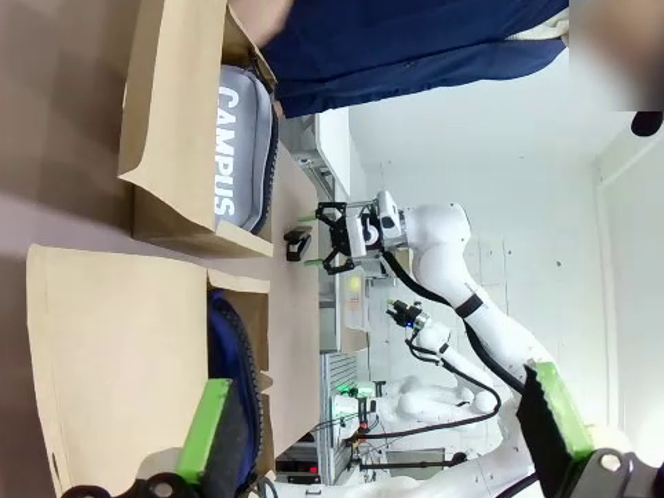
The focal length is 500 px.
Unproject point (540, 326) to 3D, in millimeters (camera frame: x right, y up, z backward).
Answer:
(1562, -585, -3495)

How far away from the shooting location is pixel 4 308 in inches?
11.20

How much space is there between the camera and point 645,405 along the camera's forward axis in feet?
8.476

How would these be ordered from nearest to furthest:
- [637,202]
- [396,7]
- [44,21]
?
[44,21]
[396,7]
[637,202]

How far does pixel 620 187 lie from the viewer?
10.390 ft

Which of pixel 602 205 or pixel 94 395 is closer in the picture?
pixel 94 395

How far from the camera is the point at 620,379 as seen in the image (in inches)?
118.88

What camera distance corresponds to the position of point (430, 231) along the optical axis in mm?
985

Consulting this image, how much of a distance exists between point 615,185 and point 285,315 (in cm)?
325.3

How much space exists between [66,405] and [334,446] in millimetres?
2013

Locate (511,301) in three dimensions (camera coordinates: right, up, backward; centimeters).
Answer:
(135.4, -40.0, -359.1)

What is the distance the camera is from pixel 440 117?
3337mm

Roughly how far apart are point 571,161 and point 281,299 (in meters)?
3.471

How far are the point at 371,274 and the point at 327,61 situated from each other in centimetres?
208.3

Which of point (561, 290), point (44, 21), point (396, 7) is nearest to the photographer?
point (44, 21)

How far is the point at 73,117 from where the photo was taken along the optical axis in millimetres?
361

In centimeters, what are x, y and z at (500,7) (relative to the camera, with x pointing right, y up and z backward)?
(23.8, 34.8, -63.0)

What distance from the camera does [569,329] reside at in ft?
11.260

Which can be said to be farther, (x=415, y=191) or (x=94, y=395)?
(x=415, y=191)

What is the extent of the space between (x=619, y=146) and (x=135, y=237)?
11.901ft

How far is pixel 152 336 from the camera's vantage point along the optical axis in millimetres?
327

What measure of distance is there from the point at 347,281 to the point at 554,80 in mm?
1840

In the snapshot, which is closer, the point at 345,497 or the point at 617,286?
the point at 345,497
